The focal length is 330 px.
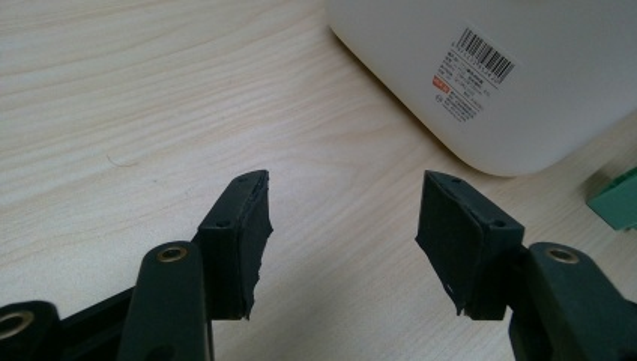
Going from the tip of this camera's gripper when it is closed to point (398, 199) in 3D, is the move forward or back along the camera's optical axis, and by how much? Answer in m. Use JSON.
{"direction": "forward", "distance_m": 0.045}

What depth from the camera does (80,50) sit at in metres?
0.182

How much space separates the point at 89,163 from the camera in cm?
14.7

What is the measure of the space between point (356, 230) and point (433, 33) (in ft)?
0.303

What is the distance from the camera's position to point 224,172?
0.504 feet

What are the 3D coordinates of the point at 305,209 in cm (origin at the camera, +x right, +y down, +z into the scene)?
(-0.6, 1.3, 14.9)

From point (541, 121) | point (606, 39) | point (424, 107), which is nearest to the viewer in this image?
point (606, 39)

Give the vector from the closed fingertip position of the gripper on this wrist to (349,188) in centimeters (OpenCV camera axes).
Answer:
(0.5, -0.4, 4.5)

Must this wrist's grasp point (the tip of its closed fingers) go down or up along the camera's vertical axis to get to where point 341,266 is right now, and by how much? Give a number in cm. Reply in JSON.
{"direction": "down", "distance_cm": 2.9}

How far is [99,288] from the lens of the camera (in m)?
0.121

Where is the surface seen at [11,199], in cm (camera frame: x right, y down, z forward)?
(-12.7, 0.8, 13.4)

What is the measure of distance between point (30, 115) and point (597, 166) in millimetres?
305

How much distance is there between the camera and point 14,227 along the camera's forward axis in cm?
12.8

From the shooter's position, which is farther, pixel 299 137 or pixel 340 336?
pixel 299 137

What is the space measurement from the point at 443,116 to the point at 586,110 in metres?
0.054

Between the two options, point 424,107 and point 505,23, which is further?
point 424,107

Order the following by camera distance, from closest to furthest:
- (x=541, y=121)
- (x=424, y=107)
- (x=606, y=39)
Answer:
(x=606, y=39)
(x=541, y=121)
(x=424, y=107)

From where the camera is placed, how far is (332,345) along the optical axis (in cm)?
12.1

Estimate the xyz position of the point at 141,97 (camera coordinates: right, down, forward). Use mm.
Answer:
(-93, -44, 170)

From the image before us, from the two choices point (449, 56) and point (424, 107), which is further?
point (424, 107)

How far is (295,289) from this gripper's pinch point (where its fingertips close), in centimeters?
4.4

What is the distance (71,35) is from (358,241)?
0.200 metres

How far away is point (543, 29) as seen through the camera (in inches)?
4.22

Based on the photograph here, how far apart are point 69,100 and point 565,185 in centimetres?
26.6

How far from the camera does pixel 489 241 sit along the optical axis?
62mm

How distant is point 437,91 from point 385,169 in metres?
0.045

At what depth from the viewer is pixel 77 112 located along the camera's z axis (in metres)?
0.160
